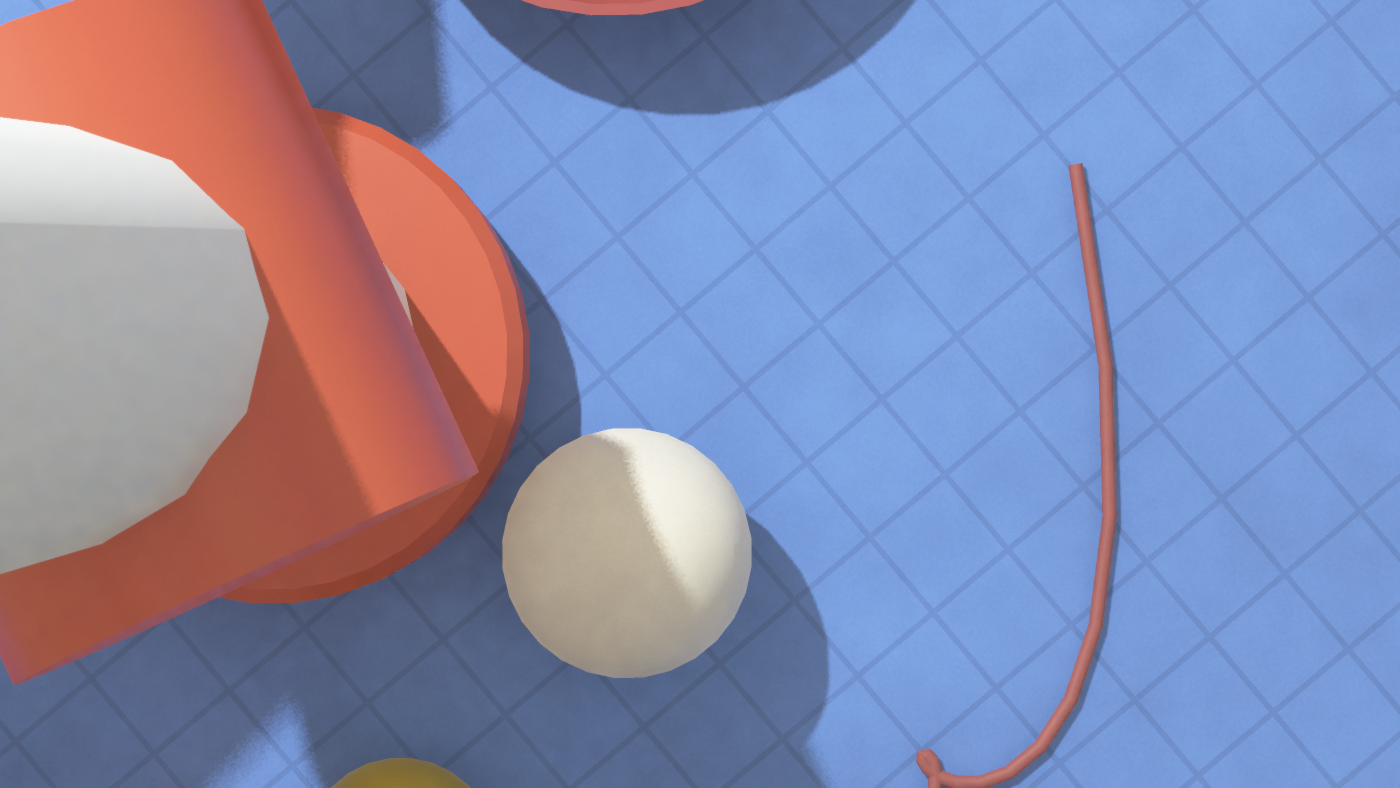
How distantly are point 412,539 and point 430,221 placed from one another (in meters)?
0.09

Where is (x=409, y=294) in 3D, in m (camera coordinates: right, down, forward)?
(-0.077, -0.027, 0.682)

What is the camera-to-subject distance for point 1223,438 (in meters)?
0.72

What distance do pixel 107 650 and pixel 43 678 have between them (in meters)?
0.02

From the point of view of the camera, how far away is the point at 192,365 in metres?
0.44

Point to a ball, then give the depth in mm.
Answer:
(626, 553), 649 mm

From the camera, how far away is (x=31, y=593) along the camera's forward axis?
478 millimetres

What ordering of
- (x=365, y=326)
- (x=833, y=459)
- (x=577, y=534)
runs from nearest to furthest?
(x=365, y=326) < (x=577, y=534) < (x=833, y=459)

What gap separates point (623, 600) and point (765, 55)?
0.546ft

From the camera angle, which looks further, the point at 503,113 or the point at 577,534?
the point at 503,113

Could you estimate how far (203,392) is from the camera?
17.64 inches

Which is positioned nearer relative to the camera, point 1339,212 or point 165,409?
point 165,409

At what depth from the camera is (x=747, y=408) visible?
0.72m

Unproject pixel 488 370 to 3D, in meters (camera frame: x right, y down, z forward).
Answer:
(-0.056, -0.006, 0.682)

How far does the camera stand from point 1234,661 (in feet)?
2.35

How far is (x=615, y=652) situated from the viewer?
0.66m

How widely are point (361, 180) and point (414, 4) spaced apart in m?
0.06

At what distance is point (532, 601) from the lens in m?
0.66
